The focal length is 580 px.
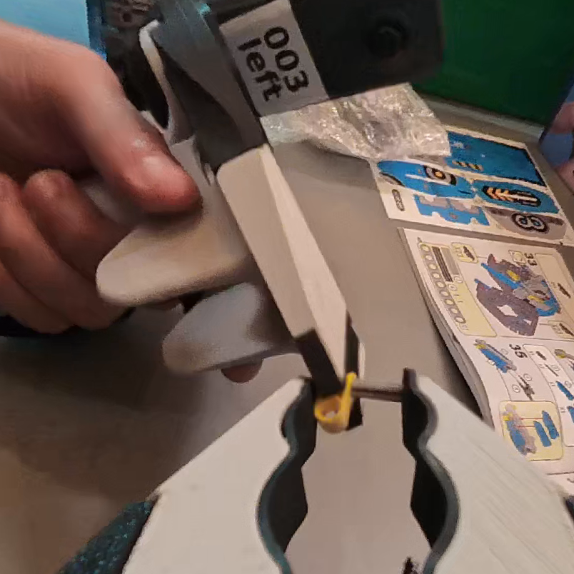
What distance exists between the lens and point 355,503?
236 mm

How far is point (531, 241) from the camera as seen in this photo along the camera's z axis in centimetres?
42.8

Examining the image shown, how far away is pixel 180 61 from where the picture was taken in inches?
7.07

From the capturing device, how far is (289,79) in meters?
0.26

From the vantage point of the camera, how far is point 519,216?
0.45 m

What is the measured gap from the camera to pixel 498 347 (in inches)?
12.39

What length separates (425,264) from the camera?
1.207 feet

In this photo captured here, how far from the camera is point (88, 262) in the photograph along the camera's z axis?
207 mm
